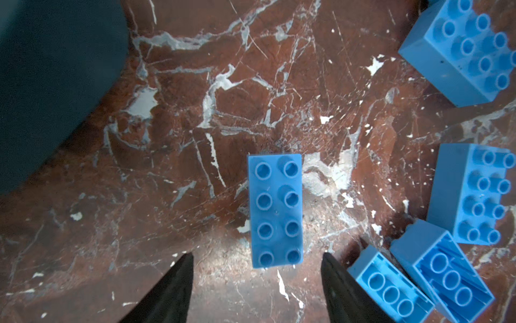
breadth of the long blue lego (m) = 0.032
the long blue lego observed depth (m) = 0.106
the long blue lego measured length (m) = 0.062
